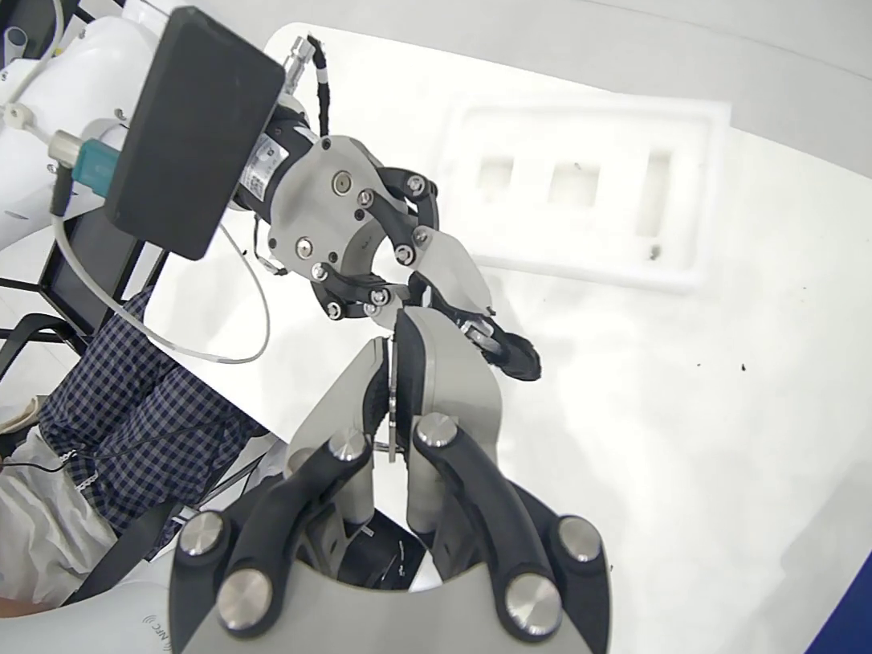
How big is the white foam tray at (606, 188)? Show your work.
Actual span ≈ 31.1 cm
Edge pixels: (439, 164), (718, 199)
Apparent span = √((718 - 439)² + (199 - 164)²) = 281 px
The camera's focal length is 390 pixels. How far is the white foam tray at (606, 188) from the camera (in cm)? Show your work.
Distance from the camera = focal length · actual span / apparent span = 390 · 31.1 / 281 = 43.2 cm
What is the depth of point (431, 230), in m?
0.187
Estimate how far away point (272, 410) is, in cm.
57.2
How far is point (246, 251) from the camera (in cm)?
59.7
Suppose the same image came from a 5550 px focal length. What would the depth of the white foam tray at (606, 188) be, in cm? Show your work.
Distance from the camera = focal length · actual span / apparent span = 5550 · 31.1 / 281 = 614.3 cm
